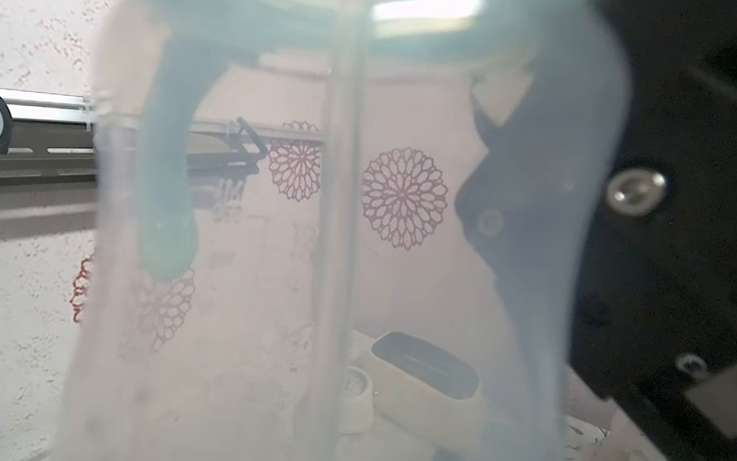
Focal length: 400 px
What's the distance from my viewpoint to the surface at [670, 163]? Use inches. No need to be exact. Around 3 in.
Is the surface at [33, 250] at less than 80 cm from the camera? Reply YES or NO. YES.
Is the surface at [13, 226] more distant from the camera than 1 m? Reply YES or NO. NO.
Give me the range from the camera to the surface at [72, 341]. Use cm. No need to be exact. Around 48 cm.
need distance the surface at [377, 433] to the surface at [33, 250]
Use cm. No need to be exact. Around 50 cm.
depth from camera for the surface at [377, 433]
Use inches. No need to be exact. Around 7 in.
